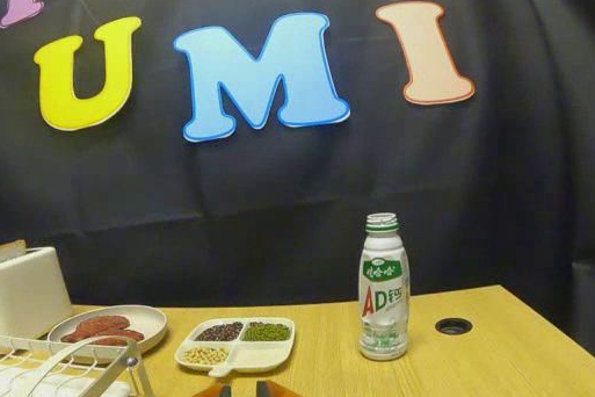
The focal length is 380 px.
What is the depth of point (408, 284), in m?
0.405
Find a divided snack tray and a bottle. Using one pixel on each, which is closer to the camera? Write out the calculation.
Divided snack tray: pixel (255, 355), depth ≈ 45.5 cm
Bottle: pixel (384, 259), depth ≈ 39.4 cm
Compare the depths: 39.4 < 45.5
Closer to the camera: bottle
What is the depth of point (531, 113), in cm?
58.0
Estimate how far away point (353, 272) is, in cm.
72.8
